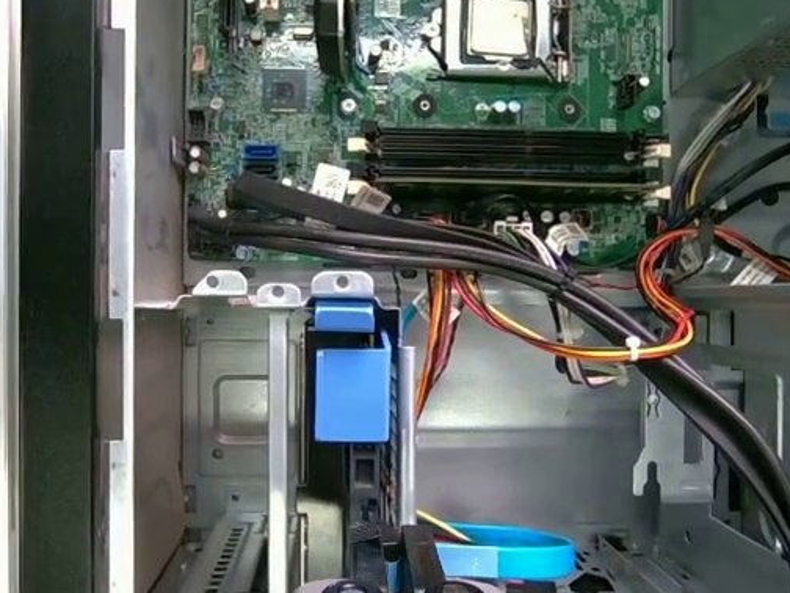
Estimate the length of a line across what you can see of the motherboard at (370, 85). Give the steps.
Real size ≈ 24.6 cm
Endpoints: (187, 81), (663, 93)
Size in the image = sqrt((663 - 187)^2 + (93 - 81)^2) = 476 px
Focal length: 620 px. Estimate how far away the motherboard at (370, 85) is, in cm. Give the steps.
Distance from the camera = focal length * real size / size in the image = 620 * 24.6 / 476 = 32.0 cm
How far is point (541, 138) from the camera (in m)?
0.310
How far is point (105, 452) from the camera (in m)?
0.161
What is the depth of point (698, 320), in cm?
29.4
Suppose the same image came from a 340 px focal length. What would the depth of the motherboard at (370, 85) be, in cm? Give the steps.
Distance from the camera = focal length * real size / size in the image = 340 * 24.6 / 476 = 17.6 cm
